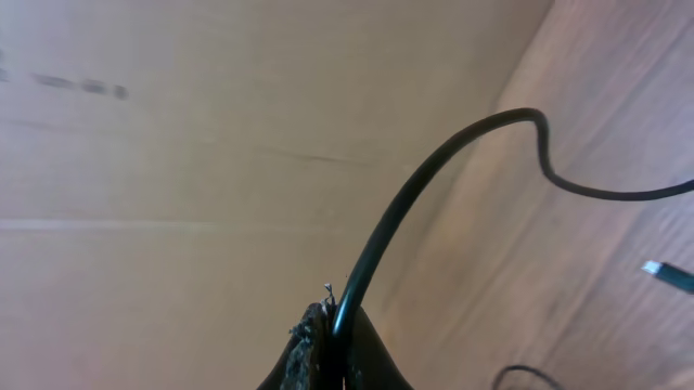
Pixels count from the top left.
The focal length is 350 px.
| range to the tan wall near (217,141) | 44 centimeters |
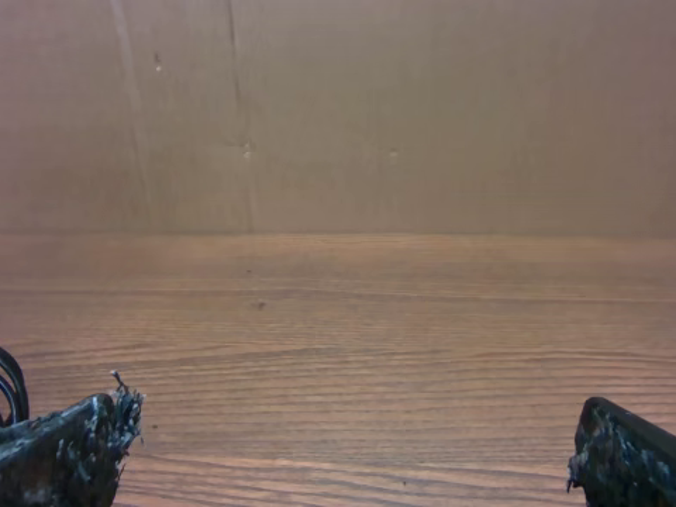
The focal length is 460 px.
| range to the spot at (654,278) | 50 centimeters |
